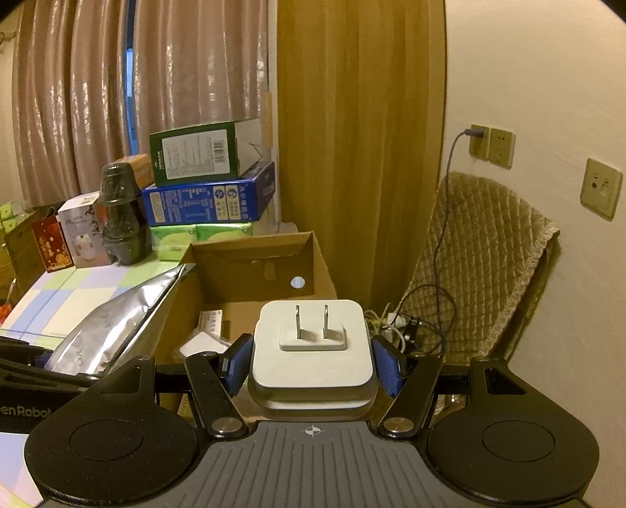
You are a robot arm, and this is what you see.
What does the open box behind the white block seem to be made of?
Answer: It seems to be made of brown cardboard.
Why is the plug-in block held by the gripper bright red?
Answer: It isn't red; it's white.
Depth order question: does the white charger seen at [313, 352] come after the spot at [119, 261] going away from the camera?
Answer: Nope
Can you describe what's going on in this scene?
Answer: A black gripper is holding a white block with two metal prongs in front of an open cardboard box. To the left is a table with a checked cloth, stacked boxes, a dark jar and a silver pouch, with shiny curtains behind. On the right, a cable is plugged into a wall outlet near a chair draped with a quilted cover.
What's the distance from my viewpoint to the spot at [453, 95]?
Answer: Approximately 66.9 cm
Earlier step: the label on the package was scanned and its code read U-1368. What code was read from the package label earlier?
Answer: The code read from the package label was U-1368.
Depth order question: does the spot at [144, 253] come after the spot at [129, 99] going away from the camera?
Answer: Nope
